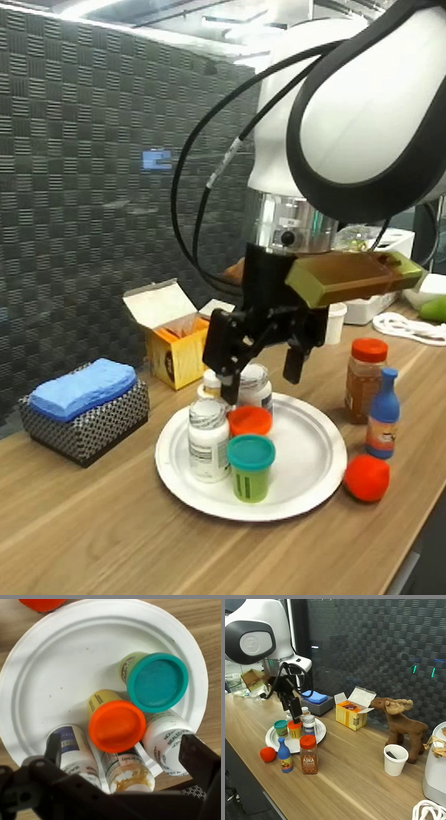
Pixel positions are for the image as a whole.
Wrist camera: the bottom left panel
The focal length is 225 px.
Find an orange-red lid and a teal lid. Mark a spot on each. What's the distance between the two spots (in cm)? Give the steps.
Orange-red lid: pixel (117, 726), depth ≈ 20.0 cm
Teal lid: pixel (157, 681), depth ≈ 19.0 cm
Difference across the image ≈ 5.0 cm
Depth difference = 20.0 − 19.0 = 1.0 cm
Straight-line distance = √(difference across the image² + depth difference²) = √(5.0² + 1.0²) = 5.1 cm
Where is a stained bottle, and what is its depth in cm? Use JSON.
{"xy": [130, 776], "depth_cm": 19.6}
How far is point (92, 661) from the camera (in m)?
0.227
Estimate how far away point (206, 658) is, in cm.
24.0
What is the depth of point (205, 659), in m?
0.241
